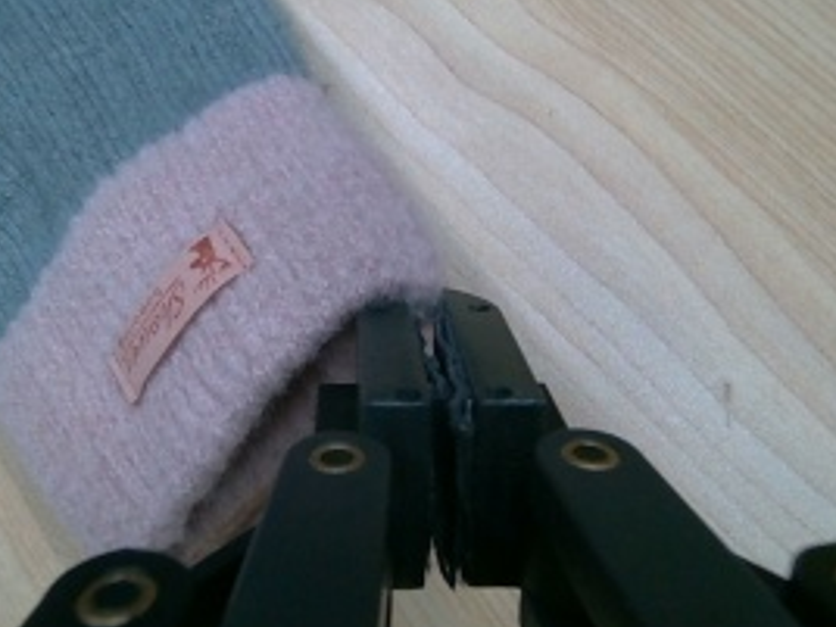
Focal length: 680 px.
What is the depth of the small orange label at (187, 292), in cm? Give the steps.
Actual span ≈ 3.1 cm
Edges: (115, 380), (237, 233)
Apparent span = sqrt((237 - 115)^2 + (380 - 233)^2) = 191 px
Depth = focal length * actual span / apparent span = 680 * 3.1 / 191 = 11.0 cm
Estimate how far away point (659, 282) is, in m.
0.154
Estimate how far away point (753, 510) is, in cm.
13.9
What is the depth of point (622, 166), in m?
0.162
